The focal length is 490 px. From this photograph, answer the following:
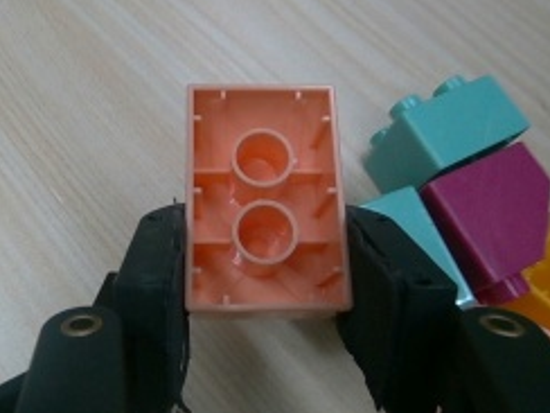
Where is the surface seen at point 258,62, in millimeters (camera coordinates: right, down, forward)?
(-6, -51, 174)

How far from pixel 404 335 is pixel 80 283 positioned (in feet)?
0.314

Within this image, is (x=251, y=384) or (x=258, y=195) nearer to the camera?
(x=258, y=195)

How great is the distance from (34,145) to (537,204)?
5.69 inches

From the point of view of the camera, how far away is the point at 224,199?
9.7 centimetres

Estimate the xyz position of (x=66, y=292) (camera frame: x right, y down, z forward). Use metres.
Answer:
(-0.059, 0.024, 0.133)

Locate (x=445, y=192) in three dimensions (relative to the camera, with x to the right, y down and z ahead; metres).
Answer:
(0.042, -0.003, 0.128)

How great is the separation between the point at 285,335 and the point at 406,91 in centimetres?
9.7

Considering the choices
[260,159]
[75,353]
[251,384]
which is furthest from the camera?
[251,384]

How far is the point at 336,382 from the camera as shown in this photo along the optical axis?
5.39 inches

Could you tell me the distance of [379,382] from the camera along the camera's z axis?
0.266 ft

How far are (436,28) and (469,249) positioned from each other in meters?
0.104

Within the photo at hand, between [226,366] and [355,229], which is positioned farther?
[226,366]

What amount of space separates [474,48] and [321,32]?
0.058 m

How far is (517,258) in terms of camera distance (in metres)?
0.125

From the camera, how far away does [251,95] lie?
101 millimetres

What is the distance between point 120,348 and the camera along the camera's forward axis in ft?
0.203

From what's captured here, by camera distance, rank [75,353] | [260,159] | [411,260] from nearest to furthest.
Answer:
[75,353]
[411,260]
[260,159]

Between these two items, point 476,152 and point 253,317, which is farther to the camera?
point 476,152

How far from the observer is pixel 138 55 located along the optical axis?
0.549ft

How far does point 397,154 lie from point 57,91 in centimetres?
11.1

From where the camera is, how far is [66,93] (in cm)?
15.7

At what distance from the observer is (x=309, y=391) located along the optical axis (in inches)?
5.30
